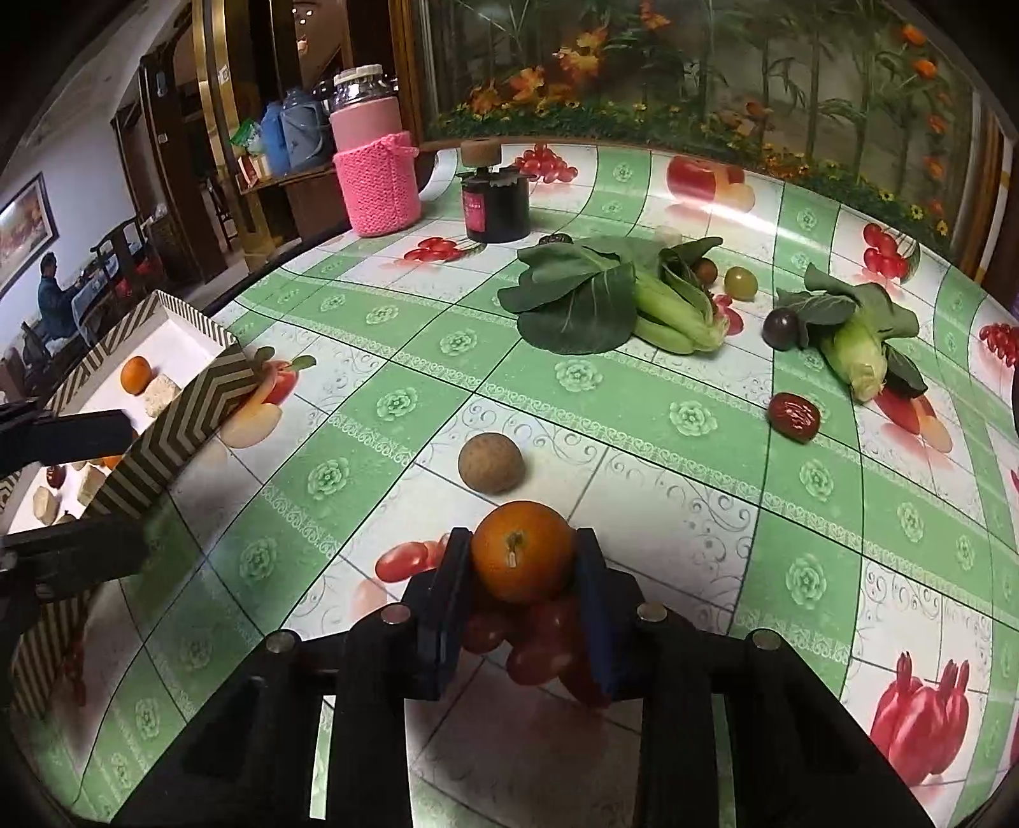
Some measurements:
Input: Identify the red date and give its position relative to the camera as x, y, z in cm, using the axes x right, y down, z forward.
Output: (12.3, -0.9, 14.5)
